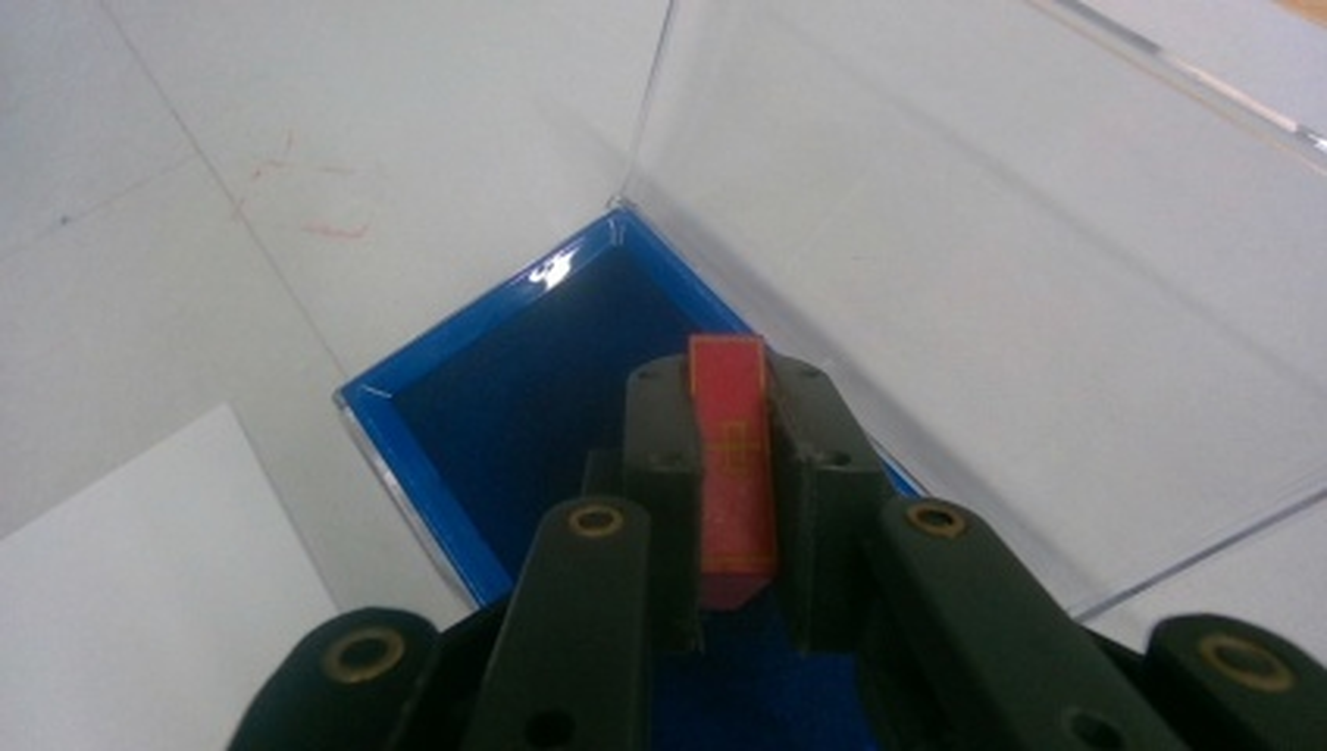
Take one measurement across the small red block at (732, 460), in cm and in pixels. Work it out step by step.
Actual span ≈ 3.9 cm
Edge pixels: (727, 337), (739, 606)
Span in the image = sqrt((739 - 727)^2 + (606 - 337)^2) = 269 px
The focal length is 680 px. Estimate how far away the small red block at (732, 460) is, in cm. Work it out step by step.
Distance = focal length * actual span / span in the image = 680 * 3.9 / 269 = 9.9 cm
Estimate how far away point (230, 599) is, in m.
0.151
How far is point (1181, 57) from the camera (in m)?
0.212
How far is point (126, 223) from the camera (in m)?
0.200
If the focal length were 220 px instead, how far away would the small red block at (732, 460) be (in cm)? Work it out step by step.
Distance = focal length * actual span / span in the image = 220 * 3.9 / 269 = 3.2 cm
